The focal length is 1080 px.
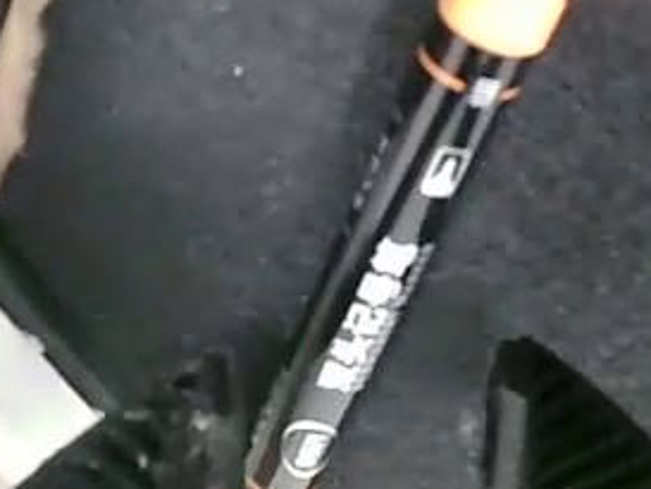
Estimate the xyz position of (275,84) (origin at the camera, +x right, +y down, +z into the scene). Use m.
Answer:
(-0.006, -0.018, 0.121)

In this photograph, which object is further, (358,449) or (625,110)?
(358,449)

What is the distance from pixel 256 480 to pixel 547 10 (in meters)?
0.077

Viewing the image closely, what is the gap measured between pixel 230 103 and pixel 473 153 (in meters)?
0.029

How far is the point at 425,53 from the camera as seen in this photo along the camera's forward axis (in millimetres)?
108

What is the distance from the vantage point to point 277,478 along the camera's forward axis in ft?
0.475

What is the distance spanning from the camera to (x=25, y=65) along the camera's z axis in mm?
128

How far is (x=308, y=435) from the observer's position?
138mm

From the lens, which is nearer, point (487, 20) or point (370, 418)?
point (487, 20)

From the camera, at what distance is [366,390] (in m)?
0.145

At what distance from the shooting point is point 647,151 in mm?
115

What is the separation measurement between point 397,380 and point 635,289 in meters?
0.034

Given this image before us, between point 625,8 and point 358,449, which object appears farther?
point 358,449

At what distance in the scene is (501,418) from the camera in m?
0.122

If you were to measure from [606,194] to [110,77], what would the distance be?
0.058 meters

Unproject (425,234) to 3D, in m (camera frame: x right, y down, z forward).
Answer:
(0.011, -0.001, 0.118)

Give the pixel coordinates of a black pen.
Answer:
(466, 163)

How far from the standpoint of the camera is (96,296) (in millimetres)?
148
